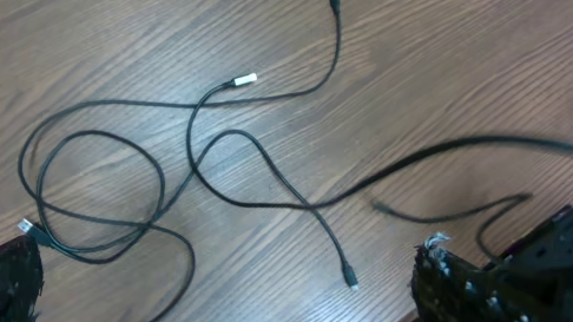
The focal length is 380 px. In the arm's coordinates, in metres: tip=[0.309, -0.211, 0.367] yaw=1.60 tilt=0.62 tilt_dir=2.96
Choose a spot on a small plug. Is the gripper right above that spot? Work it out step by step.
Small plug: pixel (245, 80)
Where the gripper would land: (186, 199)
Gap right in the picture ~ 0.071 m
Gap up in the picture ~ 0.148 m
Picture right, in the arm's axes = (cos(yaw), sin(yaw)) = (cos(1.60), sin(1.60)) = (-0.029, 1.000)
Picture up, in the arm's axes = (-sin(yaw), cos(yaw)) = (-1.000, -0.029)
Move = gap right * picture right + gap up * picture up = 0.071 * (-0.029, 1.000) + 0.148 * (-1.000, -0.029) = (-0.150, 0.067) m
New position = tip + move = (0.309, -0.211) + (-0.150, 0.067) = (0.159, -0.144) m
Length of the move = sqrt((-0.150)**2 + 0.067**2) = 0.164 m
Lined up (within 0.02 m)? 0.164 >= 0.02, so no
